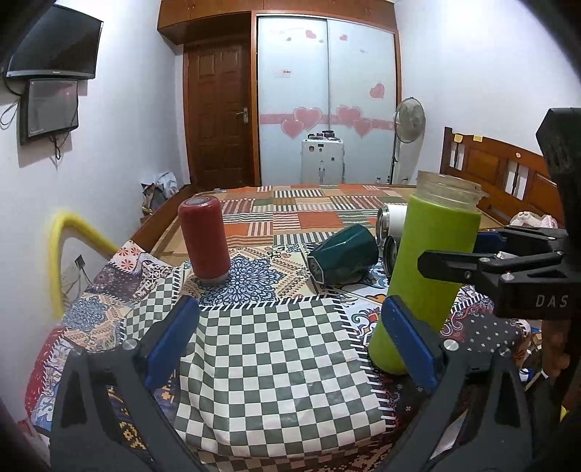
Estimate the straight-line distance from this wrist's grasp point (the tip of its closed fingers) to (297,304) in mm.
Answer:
161

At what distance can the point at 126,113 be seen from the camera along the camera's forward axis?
120.6 cm

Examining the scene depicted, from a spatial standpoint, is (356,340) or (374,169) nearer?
(356,340)

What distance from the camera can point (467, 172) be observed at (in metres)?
1.21

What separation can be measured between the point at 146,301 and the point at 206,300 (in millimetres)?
123

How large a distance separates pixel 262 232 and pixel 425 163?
5.807ft

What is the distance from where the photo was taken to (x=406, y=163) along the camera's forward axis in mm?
2074

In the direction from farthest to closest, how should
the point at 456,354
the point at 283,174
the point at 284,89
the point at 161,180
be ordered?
1. the point at 283,174
2. the point at 284,89
3. the point at 161,180
4. the point at 456,354

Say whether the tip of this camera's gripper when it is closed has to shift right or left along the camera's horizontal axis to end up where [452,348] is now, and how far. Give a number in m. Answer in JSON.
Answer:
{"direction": "right", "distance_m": 0.060}

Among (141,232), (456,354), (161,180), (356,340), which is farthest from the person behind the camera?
(161,180)

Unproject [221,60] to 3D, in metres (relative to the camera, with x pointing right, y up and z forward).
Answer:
(-0.854, 2.125, 2.019)

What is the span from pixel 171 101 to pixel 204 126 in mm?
555

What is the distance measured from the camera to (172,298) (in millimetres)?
315

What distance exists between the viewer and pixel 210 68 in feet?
6.74

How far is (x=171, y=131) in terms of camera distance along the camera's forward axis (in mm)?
2185

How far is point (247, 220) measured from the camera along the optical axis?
3.186 feet

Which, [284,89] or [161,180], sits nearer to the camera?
[161,180]

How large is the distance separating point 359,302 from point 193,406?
0.23 meters

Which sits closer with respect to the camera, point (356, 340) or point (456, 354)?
point (456, 354)

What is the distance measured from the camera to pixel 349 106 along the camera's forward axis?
1.94 metres

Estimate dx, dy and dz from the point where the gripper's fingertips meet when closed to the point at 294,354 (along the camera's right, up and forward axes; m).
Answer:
(0.004, -0.091, 0.079)

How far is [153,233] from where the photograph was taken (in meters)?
0.77

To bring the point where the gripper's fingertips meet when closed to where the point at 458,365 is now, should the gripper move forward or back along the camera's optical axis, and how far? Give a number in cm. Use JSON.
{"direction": "back", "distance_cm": 8.1}

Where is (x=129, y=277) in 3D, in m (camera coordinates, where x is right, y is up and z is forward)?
(-0.437, -0.118, 0.481)

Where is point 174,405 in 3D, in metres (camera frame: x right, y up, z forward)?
(-0.109, -0.160, 0.140)

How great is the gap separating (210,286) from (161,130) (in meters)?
2.36

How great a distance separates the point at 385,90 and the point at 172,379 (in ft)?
8.60
